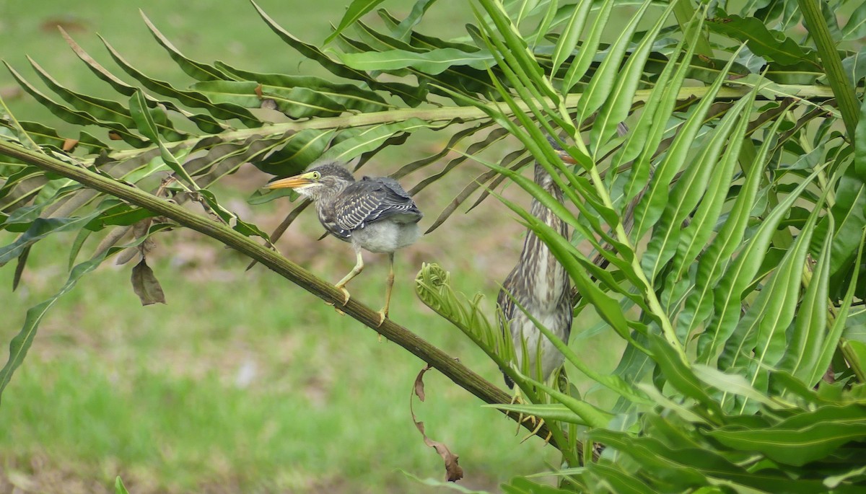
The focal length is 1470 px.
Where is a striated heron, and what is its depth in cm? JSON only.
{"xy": [538, 291], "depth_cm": 191.6}
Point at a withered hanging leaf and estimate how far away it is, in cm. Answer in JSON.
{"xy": [437, 446], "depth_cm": 145.6}
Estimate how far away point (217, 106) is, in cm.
157.6
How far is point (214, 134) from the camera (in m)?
1.60
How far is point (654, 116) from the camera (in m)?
1.27
